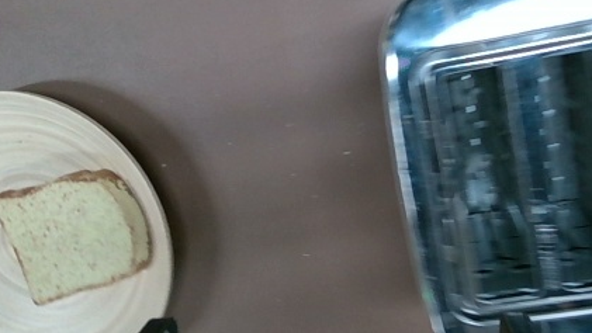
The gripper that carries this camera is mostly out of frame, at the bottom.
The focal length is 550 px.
How far are the gripper fingertips from the silver toaster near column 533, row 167? I need it in centimeters. No need to be exact.

18cm

